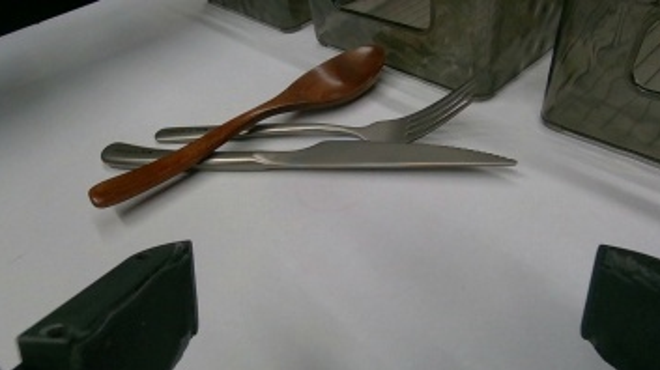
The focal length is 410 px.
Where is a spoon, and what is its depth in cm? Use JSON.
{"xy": [343, 77], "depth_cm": 23.4}
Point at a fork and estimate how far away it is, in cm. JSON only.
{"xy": [401, 129], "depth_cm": 21.2}
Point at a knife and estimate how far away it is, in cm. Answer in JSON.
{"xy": [331, 154], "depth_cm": 20.6}
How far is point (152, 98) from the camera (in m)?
0.29
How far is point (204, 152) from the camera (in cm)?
21.4
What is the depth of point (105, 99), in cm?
30.2
